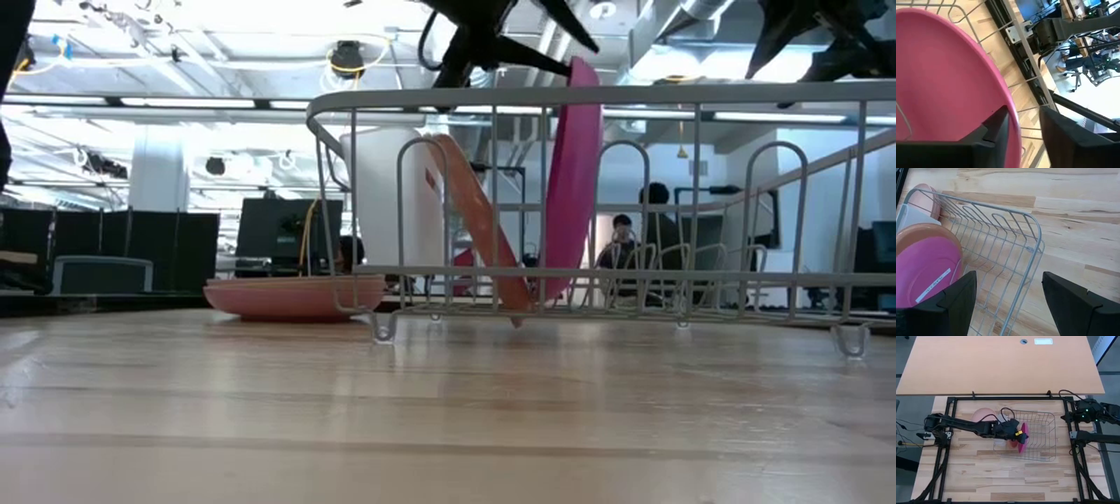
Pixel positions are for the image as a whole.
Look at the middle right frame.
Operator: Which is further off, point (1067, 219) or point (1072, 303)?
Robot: The farther one is point (1067, 219).
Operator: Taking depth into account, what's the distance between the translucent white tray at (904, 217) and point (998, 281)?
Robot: Estimated: 27.6 cm.
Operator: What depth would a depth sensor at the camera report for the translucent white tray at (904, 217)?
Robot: 33.9 cm.
